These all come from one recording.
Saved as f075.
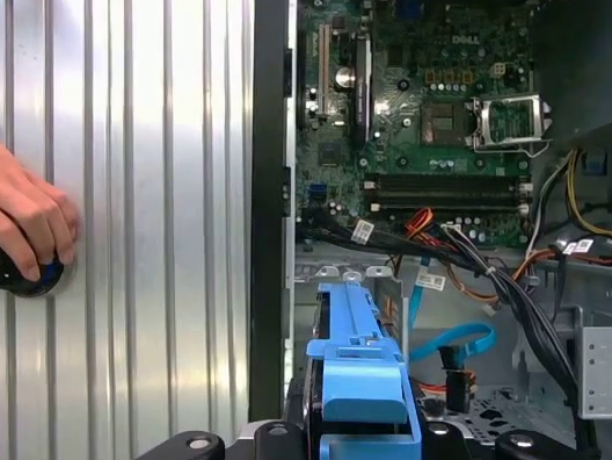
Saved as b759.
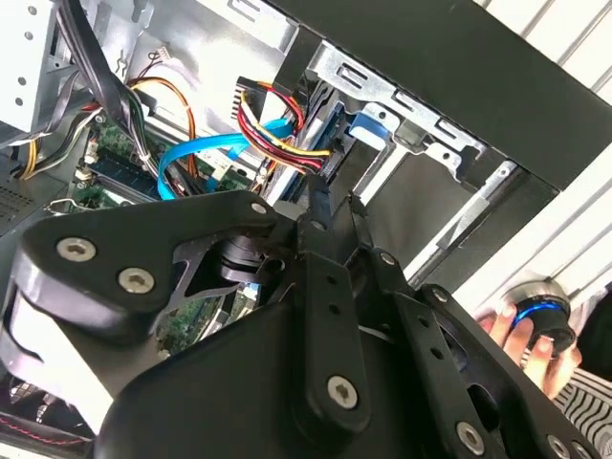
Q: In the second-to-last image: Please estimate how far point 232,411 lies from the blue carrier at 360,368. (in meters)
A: 0.390 meters
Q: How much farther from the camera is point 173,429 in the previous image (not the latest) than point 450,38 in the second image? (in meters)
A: 0.330 meters
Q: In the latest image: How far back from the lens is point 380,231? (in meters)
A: 0.306 meters
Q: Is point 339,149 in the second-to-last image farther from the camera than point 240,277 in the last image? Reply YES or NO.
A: YES
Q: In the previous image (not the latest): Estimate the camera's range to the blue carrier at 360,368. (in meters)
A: 0.113 meters
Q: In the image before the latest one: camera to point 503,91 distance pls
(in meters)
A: 0.436 meters
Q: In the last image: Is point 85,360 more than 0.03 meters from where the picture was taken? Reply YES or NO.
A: YES
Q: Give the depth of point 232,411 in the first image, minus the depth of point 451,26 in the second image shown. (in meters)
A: 0.332 meters
